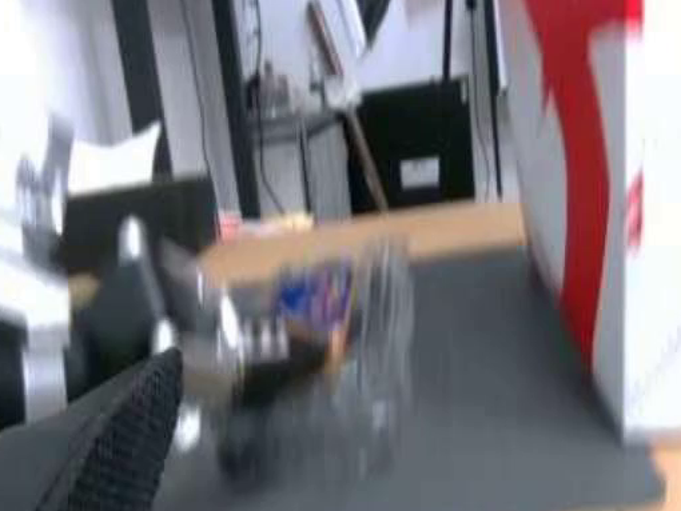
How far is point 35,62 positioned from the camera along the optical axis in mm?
890

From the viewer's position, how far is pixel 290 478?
11.55 inches

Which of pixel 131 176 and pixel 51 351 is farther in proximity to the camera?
pixel 131 176

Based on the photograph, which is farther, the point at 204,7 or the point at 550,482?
the point at 204,7

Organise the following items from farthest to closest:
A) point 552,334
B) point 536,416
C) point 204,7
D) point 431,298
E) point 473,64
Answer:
point 473,64, point 204,7, point 431,298, point 552,334, point 536,416

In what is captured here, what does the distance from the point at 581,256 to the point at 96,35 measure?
884mm

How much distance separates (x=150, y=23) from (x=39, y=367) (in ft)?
2.897

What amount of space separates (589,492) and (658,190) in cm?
9.4

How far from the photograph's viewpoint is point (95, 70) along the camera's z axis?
1.008m

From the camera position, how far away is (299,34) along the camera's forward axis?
8.455 feet

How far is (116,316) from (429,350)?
23.7cm

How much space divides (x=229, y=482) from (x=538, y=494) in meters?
0.141

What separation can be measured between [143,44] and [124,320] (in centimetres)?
84.7

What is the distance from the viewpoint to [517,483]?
0.258 m

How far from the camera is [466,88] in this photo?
272.2 centimetres

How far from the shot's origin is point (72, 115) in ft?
3.125

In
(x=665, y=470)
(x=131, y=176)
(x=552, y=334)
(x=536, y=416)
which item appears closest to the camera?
(x=665, y=470)

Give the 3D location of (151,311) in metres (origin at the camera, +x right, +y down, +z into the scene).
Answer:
(-0.058, 0.014, 0.202)

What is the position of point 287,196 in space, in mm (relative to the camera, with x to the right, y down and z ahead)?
(-150, -122, 1915)

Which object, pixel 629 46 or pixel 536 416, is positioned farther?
pixel 536 416

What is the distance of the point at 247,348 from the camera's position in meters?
0.246

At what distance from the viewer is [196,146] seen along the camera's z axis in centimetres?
128.0

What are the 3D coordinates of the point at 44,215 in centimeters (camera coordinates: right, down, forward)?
(-10.9, -1.0, 24.8)
